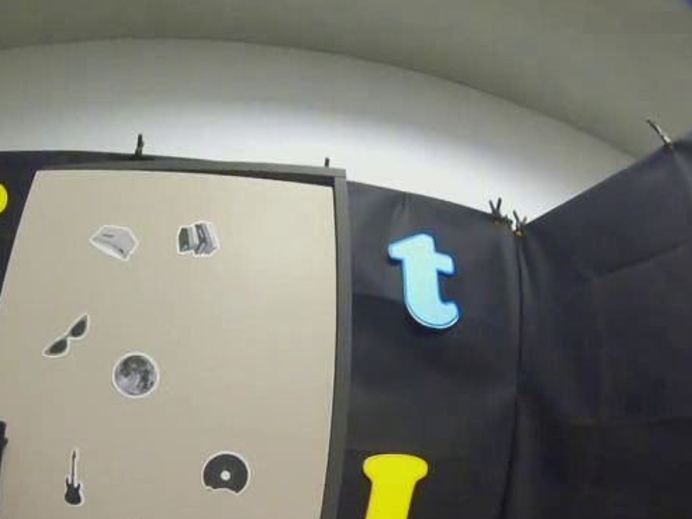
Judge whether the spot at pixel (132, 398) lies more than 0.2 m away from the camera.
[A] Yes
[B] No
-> [A] Yes
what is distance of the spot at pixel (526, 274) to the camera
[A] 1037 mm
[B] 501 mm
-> [A] 1037 mm
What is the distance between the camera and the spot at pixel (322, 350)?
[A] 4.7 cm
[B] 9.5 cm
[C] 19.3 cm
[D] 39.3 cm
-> [D] 39.3 cm
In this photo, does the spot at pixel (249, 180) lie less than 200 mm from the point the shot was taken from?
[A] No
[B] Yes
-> [A] No
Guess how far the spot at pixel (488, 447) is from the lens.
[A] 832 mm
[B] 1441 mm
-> [A] 832 mm
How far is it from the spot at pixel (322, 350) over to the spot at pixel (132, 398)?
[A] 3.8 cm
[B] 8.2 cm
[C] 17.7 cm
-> [C] 17.7 cm
